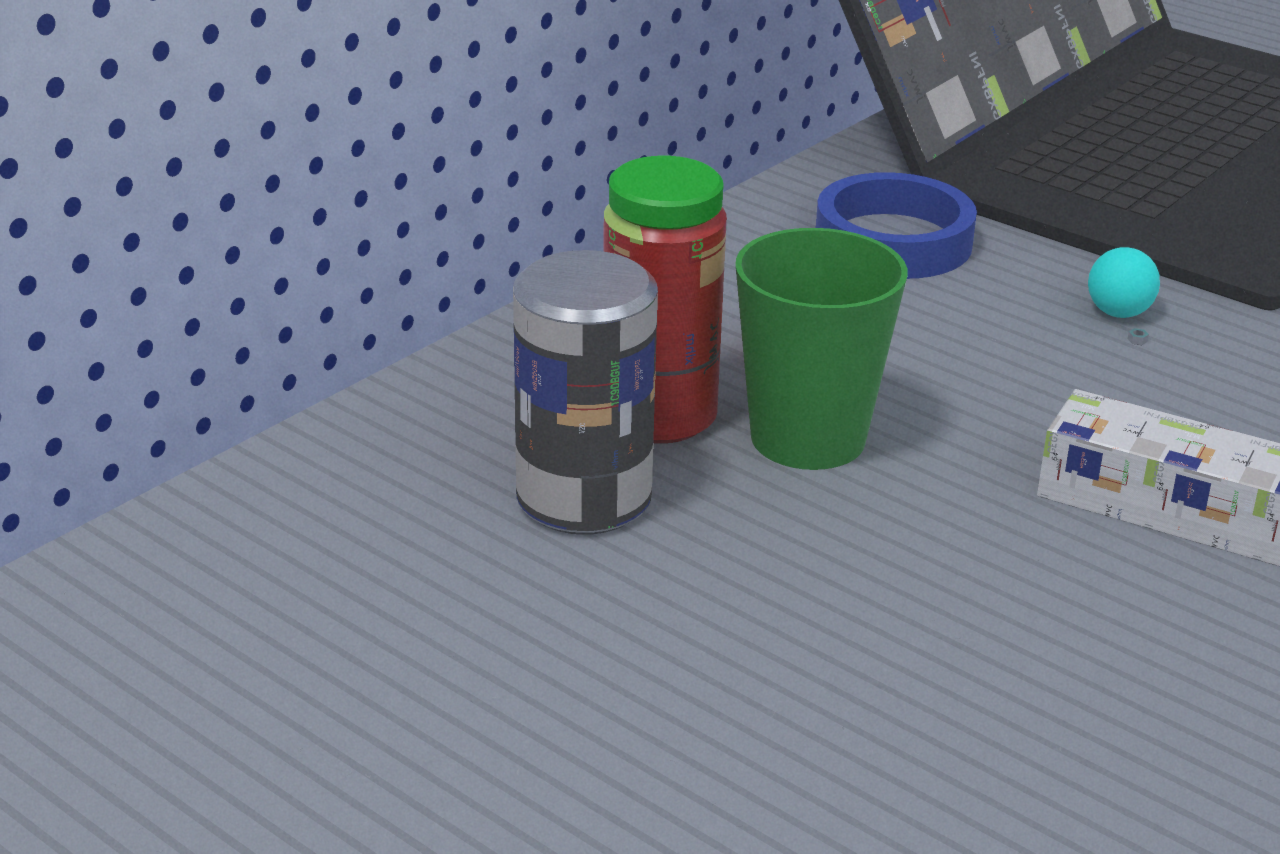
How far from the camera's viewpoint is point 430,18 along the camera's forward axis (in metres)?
1.297

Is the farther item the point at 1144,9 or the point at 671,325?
the point at 1144,9

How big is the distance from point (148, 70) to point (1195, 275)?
61.5 cm

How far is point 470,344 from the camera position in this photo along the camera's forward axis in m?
1.106

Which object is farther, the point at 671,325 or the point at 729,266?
the point at 729,266

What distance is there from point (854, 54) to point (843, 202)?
517mm

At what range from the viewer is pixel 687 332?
0.985 metres

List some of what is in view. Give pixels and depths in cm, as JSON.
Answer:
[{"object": "nut", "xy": [1138, 336], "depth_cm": 111.8}]

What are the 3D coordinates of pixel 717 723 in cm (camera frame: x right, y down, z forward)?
(3.3, 12.4, 84.2)

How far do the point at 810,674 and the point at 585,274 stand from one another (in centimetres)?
20.9

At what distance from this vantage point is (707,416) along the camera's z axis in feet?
3.356

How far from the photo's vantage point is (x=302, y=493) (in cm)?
98.0

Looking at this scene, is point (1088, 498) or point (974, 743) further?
point (1088, 498)

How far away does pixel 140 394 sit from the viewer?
122.1cm

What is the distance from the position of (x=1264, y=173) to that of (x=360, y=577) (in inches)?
26.91

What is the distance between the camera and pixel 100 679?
85.8 centimetres

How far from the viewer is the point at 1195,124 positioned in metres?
1.349

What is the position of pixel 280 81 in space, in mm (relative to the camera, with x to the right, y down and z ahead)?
(-218, -210, 1216)
